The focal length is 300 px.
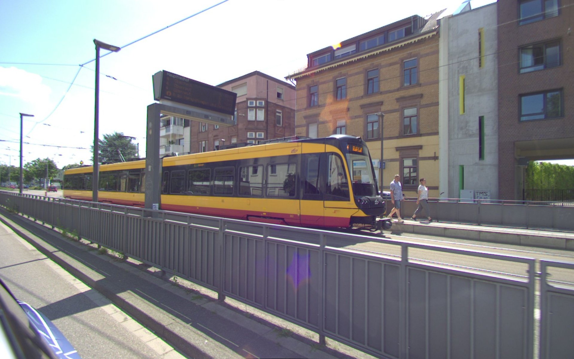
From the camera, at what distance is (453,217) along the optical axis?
38.7ft

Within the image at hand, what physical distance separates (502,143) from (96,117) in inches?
846

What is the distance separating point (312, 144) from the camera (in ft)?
33.7

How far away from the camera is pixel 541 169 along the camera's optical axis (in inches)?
1355

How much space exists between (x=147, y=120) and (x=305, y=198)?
6.23 metres

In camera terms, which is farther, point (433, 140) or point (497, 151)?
point (433, 140)

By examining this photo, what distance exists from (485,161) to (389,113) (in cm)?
752

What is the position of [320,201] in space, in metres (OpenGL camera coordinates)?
(1.27, -0.75, -9.95)

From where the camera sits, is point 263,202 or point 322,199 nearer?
point 322,199

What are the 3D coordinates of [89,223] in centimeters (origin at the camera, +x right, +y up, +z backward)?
(-430, -97, -666)

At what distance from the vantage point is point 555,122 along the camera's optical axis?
1699 centimetres

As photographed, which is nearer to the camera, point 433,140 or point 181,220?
point 181,220

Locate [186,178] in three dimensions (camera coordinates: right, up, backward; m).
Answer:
(-4.89, -0.01, -15.25)

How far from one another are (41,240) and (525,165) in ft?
81.5

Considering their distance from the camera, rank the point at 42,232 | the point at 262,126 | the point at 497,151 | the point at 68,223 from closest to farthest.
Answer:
the point at 68,223 → the point at 42,232 → the point at 497,151 → the point at 262,126

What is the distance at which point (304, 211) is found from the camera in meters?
10.3

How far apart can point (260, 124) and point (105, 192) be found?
17.1 meters

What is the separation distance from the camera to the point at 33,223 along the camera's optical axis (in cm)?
1079

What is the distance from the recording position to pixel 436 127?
21320 millimetres

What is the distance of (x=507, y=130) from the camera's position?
726 inches

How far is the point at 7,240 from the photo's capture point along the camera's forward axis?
7.84 metres

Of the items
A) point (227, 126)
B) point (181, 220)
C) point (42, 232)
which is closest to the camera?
point (227, 126)

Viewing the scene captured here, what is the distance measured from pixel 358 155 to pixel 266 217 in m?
4.13
